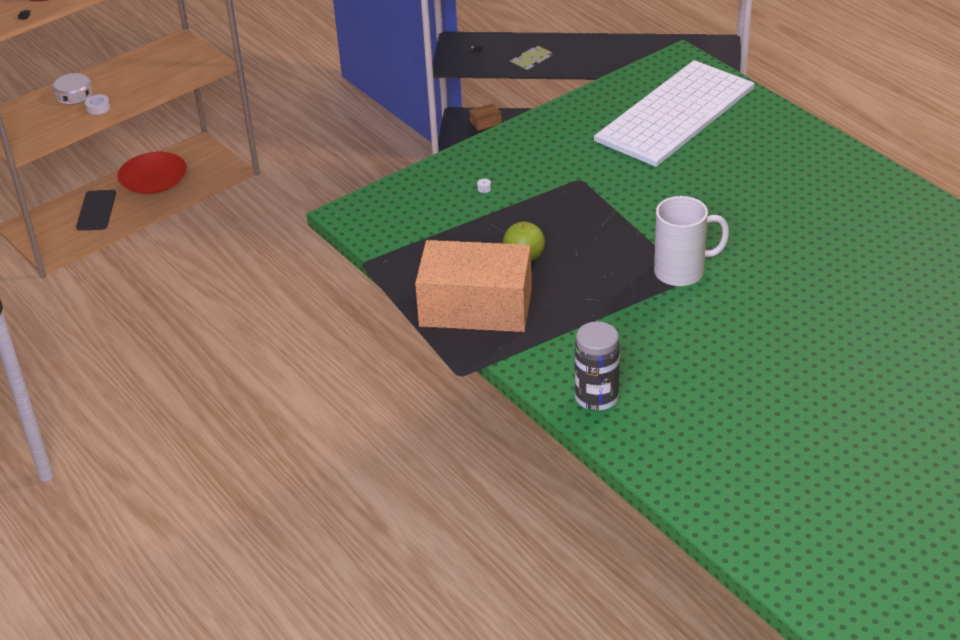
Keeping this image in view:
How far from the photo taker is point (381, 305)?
353.0cm

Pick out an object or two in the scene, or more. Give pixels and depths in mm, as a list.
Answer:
- keyboard (674,113): 2792 mm
- jar (597,366): 2201 mm

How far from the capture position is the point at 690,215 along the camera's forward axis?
246.0cm

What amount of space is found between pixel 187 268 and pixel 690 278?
155.7 centimetres

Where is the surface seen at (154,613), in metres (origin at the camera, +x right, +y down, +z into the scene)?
(-0.587, 0.529, 2.901)

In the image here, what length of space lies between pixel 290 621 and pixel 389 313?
2.799 feet

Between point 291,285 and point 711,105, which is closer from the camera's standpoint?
point 711,105

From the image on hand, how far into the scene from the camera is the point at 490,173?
8.886 ft

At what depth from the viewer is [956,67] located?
4159 millimetres

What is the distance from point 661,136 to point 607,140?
0.092 metres

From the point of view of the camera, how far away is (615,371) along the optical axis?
2.223 meters

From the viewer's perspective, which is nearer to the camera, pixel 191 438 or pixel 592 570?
pixel 592 570

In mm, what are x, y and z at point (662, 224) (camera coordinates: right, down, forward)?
(273, -143, 2404)

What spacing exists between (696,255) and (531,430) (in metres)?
0.875

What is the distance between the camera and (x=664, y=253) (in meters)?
2.434

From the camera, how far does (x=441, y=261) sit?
7.856ft

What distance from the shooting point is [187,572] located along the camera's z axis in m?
2.971

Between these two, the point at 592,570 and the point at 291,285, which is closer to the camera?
the point at 592,570
